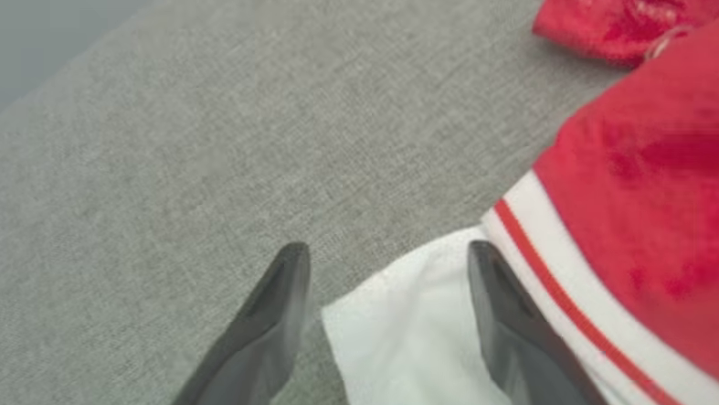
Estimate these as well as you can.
Query: Say the depth of the surface at 366,290. (Unit: m)
Result: 0.121 meters
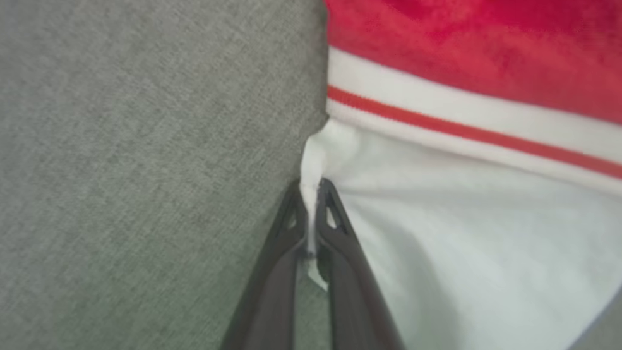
Query: Say the depth of the surface at 101,99. (Unit: m)
Result: 0.087 meters
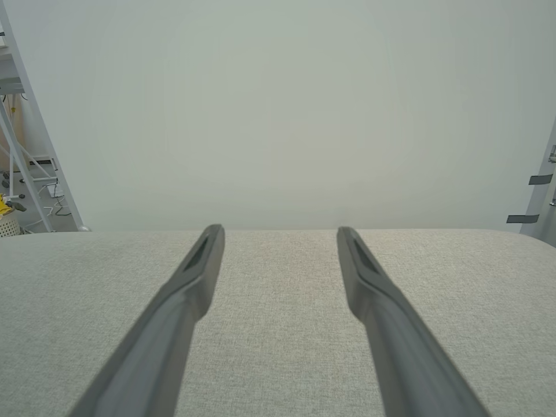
Query: Say the depth of the surface at 361,165. (Unit: m)
Result: 0.642 meters
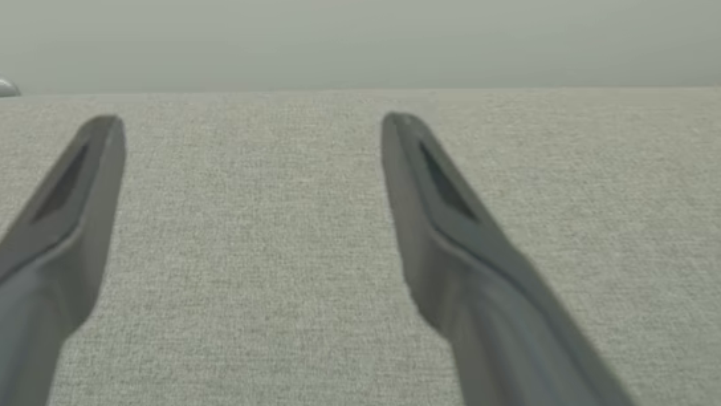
Query: Say the depth of the surface at 582,20. (Unit: m)
Result: 0.701 meters
